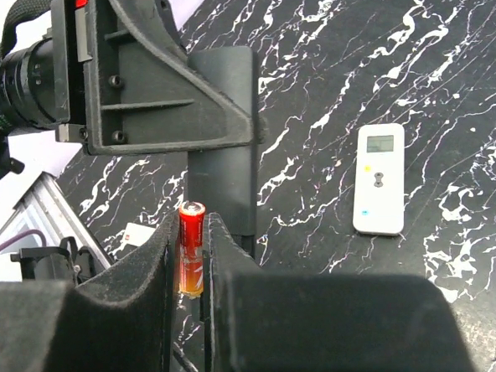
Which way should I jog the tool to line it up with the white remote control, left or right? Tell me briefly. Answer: Confirmed: right.
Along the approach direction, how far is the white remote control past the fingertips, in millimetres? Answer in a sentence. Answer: That'd be 149mm.
